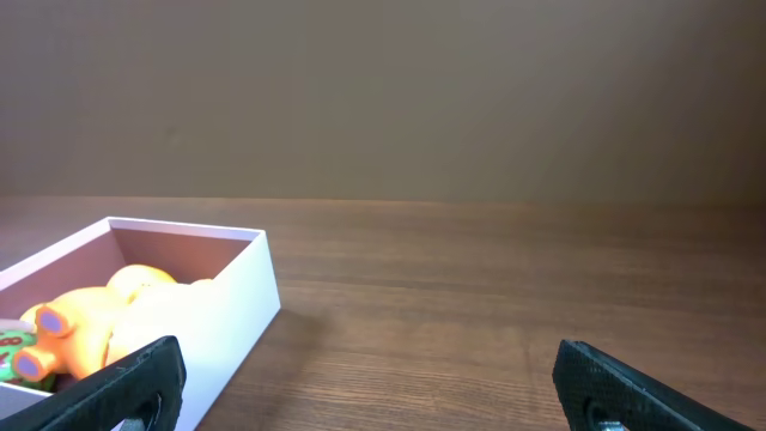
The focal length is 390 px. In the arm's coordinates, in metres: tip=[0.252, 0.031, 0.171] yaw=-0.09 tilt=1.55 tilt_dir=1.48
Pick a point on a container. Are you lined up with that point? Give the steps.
Container: at (229, 314)
Where the gripper would land if it went straight down: below the picture
Gap right in the picture ≈ -0.127 m
Gap up in the picture ≈ 0.173 m
Picture right, in the arm's axes = (cos(yaw), sin(yaw)) = (cos(-0.09), sin(-0.09)) = (0.996, -0.090)
Picture up, in the arm's axes = (-sin(yaw), cos(yaw)) = (0.090, 0.996)
Move = gap right × picture right + gap up × picture up = -0.127 × (0.996, -0.090) + 0.173 × (0.090, 0.996) = (-0.111, 0.184) m
Goal = tip + move = (0.252, 0.031) + (-0.111, 0.184) = (0.141, 0.215) m
Length of the move = √((-0.111)² + 0.184²) = 0.215 m
Lined up (within 0.02 m)? 0.215 ≥ 0.02, so no
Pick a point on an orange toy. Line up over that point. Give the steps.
Orange toy: at (84, 316)
Where the gripper would land if it went straight down: below the picture
Gap right in the picture ≈ -0.222 m
Gap up in the picture ≈ 0.150 m
Picture right, in the arm's axes = (cos(yaw), sin(yaw)) = (cos(-0.09), sin(-0.09)) = (0.996, -0.090)
Picture up, in the arm's axes = (-sin(yaw), cos(yaw)) = (0.090, 0.996)
Move = gap right × picture right + gap up × picture up = -0.222 × (0.996, -0.090) + 0.150 × (0.090, 0.996) = (-0.208, 0.169) m
Goal = tip + move = (0.252, 0.031) + (-0.208, 0.169) = (0.044, 0.200) m
Length of the move = √((-0.208)² + 0.169²) = 0.268 m
Lined up already (within 0.02 m)? 0.268 ≥ 0.02, so no
